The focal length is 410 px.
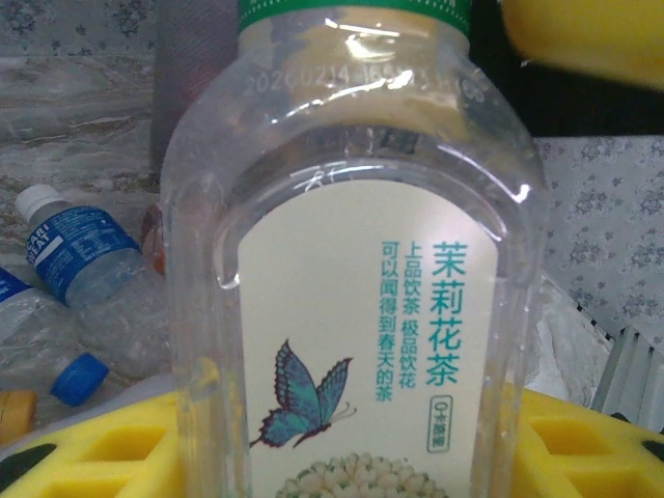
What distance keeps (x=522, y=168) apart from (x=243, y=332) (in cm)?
4.6

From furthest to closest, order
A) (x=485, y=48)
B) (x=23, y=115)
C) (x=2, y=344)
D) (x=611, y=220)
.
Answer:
(x=611, y=220) → (x=23, y=115) → (x=2, y=344) → (x=485, y=48)

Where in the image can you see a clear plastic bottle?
[341, 311]

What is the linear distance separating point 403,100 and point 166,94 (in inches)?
13.85

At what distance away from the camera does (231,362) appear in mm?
55

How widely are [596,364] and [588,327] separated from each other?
0.07 meters

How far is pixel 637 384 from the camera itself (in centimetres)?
57.2

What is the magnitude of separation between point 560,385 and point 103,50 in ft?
2.32

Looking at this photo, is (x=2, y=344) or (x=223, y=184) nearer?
(x=223, y=184)

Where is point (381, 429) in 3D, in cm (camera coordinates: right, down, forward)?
(0.6, 2.4, 5.5)

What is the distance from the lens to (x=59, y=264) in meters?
0.27

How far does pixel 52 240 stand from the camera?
275 mm

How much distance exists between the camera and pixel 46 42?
1.522ft

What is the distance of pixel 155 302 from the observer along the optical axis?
0.948ft

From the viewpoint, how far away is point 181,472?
64 millimetres

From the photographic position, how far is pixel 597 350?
1.904ft

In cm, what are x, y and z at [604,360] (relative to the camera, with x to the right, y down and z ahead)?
(38.1, 15.8, 57.4)

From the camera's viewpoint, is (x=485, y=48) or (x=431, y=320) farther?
(x=485, y=48)
